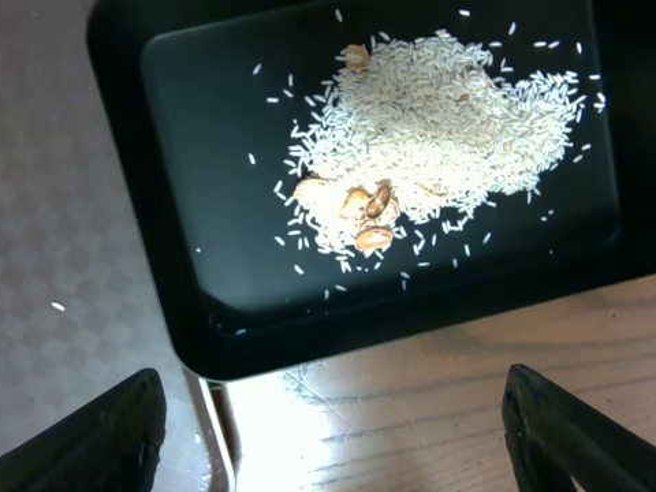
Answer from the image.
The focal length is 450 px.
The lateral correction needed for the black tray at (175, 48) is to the left.
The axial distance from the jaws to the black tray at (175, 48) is 18.0 centimeters.
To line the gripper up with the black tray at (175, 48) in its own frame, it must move 6.8 centimeters up.
